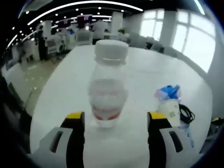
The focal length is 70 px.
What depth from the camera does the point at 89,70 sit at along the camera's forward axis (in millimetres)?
343

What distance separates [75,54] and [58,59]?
2.302 metres

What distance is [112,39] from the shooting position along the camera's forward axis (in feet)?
8.219

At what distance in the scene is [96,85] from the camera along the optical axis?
0.085 meters

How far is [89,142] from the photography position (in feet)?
0.401

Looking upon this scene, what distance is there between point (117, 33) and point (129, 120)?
3.540m

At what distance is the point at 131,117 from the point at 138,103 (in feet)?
0.188

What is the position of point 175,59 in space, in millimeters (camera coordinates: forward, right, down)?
(1084, 1229, -464)

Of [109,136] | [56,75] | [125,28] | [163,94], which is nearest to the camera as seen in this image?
[109,136]

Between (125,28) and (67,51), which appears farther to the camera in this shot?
(125,28)

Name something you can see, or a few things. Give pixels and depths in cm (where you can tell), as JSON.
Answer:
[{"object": "paper cup", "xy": [171, 111], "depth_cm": 14.6}, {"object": "white round table", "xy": [67, 87], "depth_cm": 24.2}, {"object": "clear plastic bottle", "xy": [106, 87]}]

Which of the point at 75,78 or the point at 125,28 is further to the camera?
the point at 125,28

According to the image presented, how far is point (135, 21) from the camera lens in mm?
3181

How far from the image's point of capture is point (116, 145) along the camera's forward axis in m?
0.126

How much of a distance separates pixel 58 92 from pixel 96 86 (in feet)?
0.745

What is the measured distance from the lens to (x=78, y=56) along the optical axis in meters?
0.479

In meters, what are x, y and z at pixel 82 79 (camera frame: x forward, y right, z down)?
(0.288, -0.131, -0.012)

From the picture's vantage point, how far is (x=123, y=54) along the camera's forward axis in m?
0.070
